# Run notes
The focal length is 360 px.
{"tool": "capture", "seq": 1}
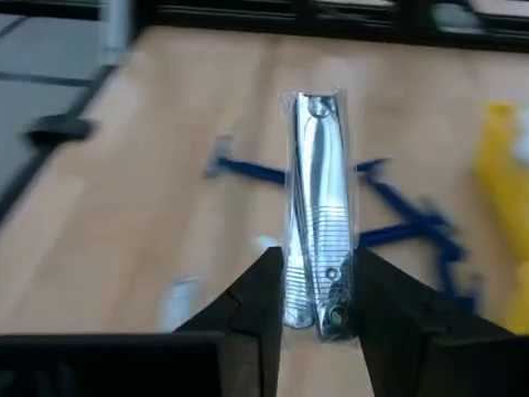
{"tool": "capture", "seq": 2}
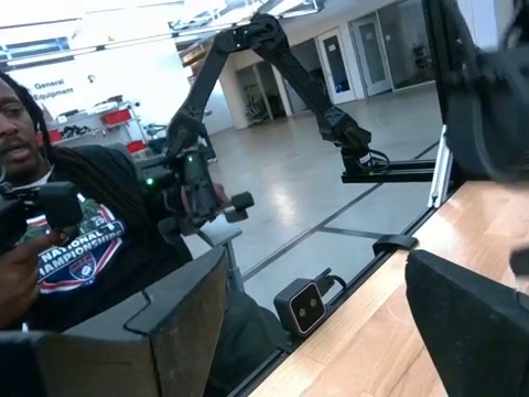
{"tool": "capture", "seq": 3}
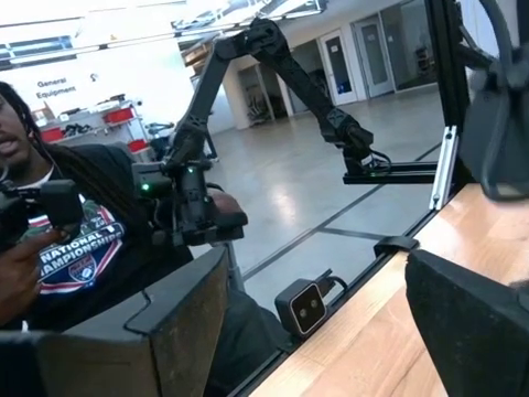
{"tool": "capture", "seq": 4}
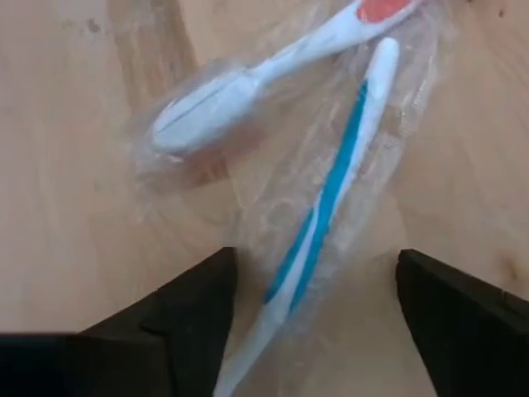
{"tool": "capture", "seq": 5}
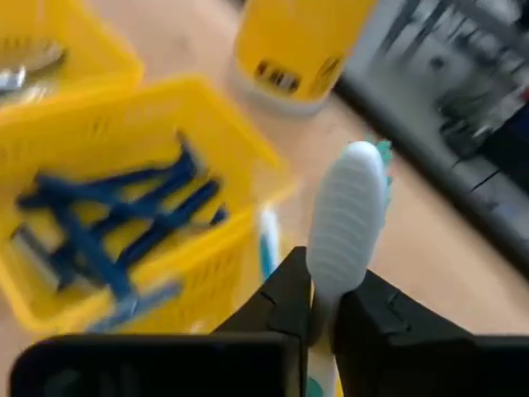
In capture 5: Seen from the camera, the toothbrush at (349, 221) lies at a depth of 0.073 m.
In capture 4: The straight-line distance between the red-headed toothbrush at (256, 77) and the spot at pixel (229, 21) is 0.022 m.
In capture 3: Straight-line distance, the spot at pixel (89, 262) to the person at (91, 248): 0.032 m.
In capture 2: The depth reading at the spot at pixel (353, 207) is 2.906 m.
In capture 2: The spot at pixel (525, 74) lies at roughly 0.183 m from the camera.
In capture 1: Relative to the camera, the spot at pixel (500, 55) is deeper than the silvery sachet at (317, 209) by 0.340 m.
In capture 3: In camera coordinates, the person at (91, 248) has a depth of 0.797 m.
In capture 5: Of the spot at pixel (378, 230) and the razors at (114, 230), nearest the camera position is the spot at pixel (378, 230).
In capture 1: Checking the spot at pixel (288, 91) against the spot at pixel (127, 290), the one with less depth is the spot at pixel (127, 290).
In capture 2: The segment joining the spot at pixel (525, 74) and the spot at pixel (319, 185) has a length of 3.535 m.
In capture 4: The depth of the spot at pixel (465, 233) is 0.077 m.
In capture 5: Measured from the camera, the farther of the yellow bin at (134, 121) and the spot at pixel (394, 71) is the spot at pixel (394, 71).
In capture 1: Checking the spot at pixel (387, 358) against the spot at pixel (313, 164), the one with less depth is the spot at pixel (387, 358).
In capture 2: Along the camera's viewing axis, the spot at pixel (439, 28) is 0.549 m out.
